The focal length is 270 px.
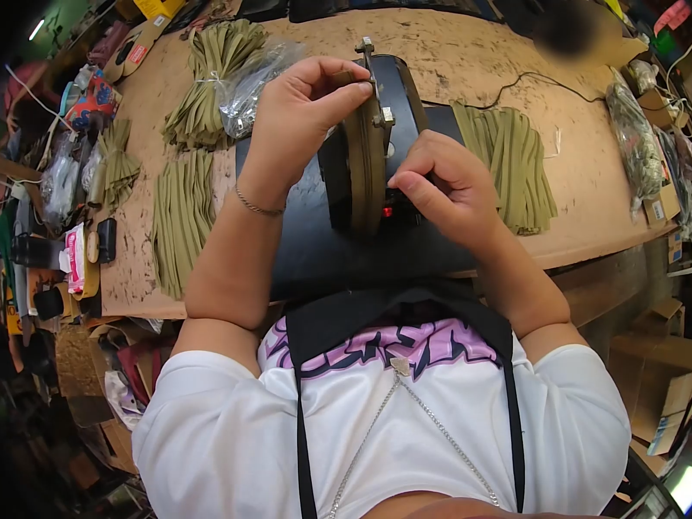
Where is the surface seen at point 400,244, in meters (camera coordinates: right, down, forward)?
(0.081, -0.022, 0.388)

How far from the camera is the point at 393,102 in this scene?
0.254 m

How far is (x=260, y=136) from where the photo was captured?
186 mm

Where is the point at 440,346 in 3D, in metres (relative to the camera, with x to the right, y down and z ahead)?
(0.085, 0.081, 0.224)

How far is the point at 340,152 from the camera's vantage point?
0.253 m

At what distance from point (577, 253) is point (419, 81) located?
1.619 ft

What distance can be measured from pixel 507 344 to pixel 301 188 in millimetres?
359

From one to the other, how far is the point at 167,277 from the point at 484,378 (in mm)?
532

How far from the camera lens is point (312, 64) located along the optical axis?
0.561ft

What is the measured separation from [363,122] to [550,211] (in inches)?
16.75

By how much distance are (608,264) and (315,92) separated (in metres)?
1.010

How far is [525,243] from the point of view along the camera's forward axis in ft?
1.314

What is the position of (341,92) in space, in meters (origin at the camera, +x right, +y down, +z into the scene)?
(-0.006, -0.130, 0.179)

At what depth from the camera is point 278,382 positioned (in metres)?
0.203

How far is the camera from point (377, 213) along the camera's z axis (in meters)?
0.277

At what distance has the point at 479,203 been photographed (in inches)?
7.54

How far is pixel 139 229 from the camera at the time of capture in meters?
0.460
